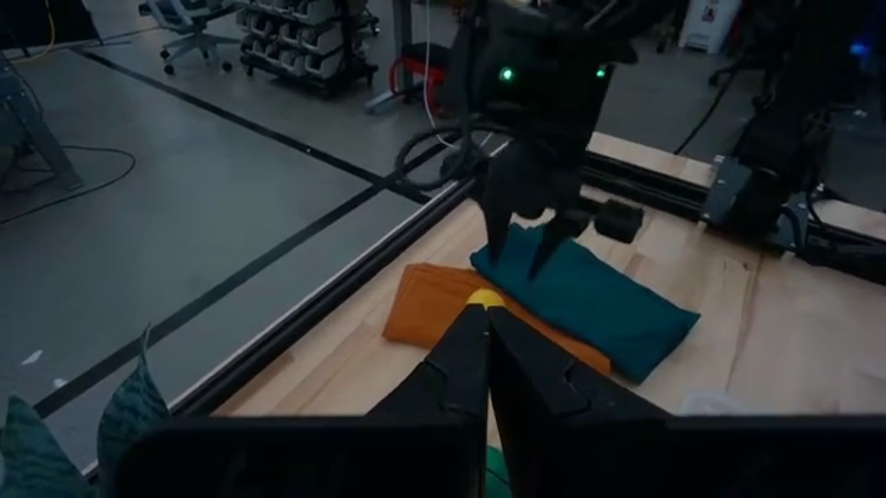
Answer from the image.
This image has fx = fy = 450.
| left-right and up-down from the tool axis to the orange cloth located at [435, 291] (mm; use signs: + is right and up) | (-24, -164) |
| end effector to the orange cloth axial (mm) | 378 |
